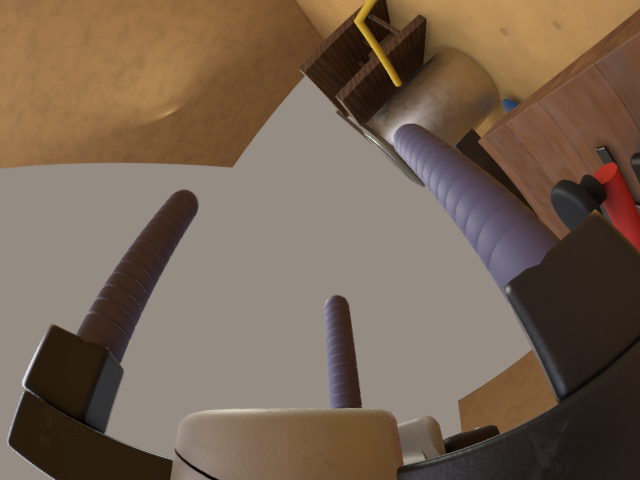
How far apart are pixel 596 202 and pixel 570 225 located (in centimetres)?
3.0

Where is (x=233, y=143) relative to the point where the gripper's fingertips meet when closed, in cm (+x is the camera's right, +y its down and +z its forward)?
(-145.7, -162.2, 393.4)

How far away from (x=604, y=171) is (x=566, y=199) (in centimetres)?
4.5

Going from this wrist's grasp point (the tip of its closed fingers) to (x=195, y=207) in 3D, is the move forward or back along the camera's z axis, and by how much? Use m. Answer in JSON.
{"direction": "back", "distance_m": 0.021}

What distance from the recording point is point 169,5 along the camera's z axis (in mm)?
1389

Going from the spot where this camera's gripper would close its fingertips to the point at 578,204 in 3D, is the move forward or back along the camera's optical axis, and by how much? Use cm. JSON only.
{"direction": "back", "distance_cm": 5.7}

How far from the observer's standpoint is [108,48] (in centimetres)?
129.0

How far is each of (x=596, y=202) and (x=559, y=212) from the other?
0.032 metres

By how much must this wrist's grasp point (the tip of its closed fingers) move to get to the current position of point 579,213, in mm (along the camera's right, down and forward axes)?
(138, -3, -55)

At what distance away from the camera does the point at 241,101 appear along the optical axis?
3.359 m

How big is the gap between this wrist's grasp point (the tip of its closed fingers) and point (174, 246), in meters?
0.070

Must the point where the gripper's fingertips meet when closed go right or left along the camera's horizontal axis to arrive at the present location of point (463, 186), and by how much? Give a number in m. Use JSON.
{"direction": "right", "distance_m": 0.042}

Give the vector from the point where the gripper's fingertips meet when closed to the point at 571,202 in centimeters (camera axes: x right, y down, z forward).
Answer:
(13.3, -0.8, -5.2)

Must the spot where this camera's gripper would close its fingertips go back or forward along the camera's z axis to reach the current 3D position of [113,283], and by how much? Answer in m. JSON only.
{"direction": "back", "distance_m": 0.074}

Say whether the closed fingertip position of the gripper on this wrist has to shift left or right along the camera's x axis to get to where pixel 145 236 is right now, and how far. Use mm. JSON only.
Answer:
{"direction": "left", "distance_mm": 62}

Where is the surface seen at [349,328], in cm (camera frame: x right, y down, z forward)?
(1.8, 5.4, 15.3)

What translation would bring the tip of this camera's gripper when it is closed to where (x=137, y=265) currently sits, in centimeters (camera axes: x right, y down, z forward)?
(-5.7, 1.9, -6.5)

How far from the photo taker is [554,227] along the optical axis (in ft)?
1.414

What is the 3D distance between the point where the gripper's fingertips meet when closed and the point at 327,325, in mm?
66

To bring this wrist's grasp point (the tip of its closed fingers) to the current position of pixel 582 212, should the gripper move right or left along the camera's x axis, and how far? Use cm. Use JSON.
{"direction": "right", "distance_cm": 13.6}
